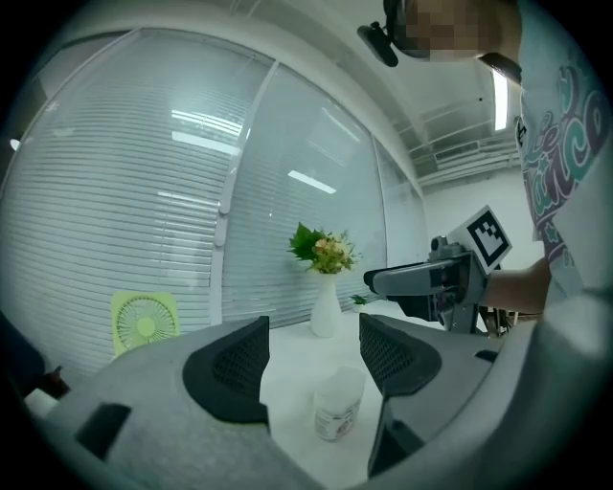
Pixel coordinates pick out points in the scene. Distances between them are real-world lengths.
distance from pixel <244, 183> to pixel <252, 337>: 50.0 cm
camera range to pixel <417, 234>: 178.0 cm
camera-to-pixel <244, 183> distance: 44.5 cm
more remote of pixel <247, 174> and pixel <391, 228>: pixel <391, 228>
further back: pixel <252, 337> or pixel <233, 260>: pixel <233, 260>
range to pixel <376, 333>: 6.8 cm
